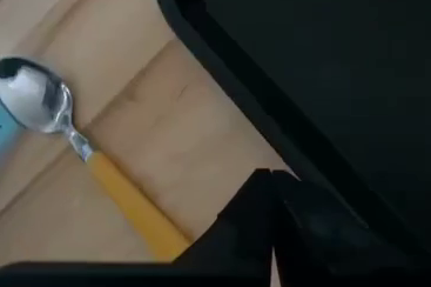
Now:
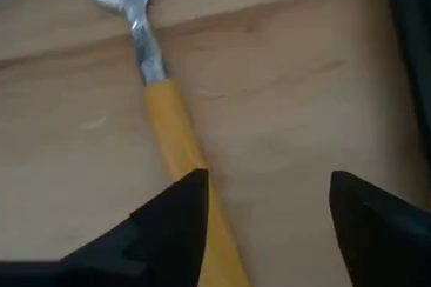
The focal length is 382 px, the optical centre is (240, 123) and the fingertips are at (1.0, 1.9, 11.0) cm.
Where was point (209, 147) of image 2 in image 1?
[139, 179]
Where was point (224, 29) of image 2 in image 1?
[118, 107]
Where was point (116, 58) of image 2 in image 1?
[69, 158]
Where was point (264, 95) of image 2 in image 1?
[155, 131]
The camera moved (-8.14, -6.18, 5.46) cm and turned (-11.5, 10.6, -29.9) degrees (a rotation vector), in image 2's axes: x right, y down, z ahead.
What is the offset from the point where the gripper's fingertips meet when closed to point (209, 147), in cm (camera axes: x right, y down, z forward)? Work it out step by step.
Match in image 1: (139, 179)
Lens distortion: small
Without the rotation = (139, 179) rotated by (11.5, -10.6, 29.9) degrees = (65, 25)
Parallax in x = 65 - 209 = -144 px
Pixels from centre = 65 - 240 = -175 px
Depth = (focal length * move right - pixels from centre * move ahead) / parallax = (382 * (-8.14) - (-175) * 5.46) / (-144) = (-3109.48 - (-955.5)) / (-144) = -2153.98 / (-144) = 15.0 cm
Right of the camera = (x - centre x) * depth / focal length = (209 - 240) * 15.0 / 382 = -1.2 cm
Down from the camera = (y - centre y) * depth / focal length = (147 - 123) * 15.0 / 382 = 0.9 cm
From the fingertips = (right, down, depth) - fingertips = (-1.2, 0.9, 15.0) - (1.0, 1.9, 11.0) = (-2.2, -1.0, 4.0) cm
Between the fingers? no
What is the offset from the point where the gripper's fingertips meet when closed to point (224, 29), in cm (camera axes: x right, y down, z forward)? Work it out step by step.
Match in image 1: (118, 107)
Lens distortion: small
Without the rotation = (118, 107) rotated by (11.5, -10.6, 29.9) degrees = (79, -59)
Parallax in x = 79 - 224 = -145 px
Pixels from centre = 79 - 240 = -161 px
Depth = (focal length * move right - pixels from centre * move ahead) / parallax = (382 * (-8.14) - (-161) * 5.46) / (-145) = (-3109.48 - (-879.06)) / (-145) = -2230.42 / (-145) = 15.4 cm
Right of the camera = (x - centre x) * depth / focal length = (224 - 240) * 15.4 / 382 = -0.6 cm
Down from the camera = (y - centre y) * depth / focal length = (29 - 123) * 15.4 / 382 = -3.8 cm
From the fingertips = (right, down, depth) - fingertips = (-0.6, -3.8, 15.4) - (1.0, 1.9, 11.0) = (-1.6, -5.7, 4.4) cm
Between the fingers? no
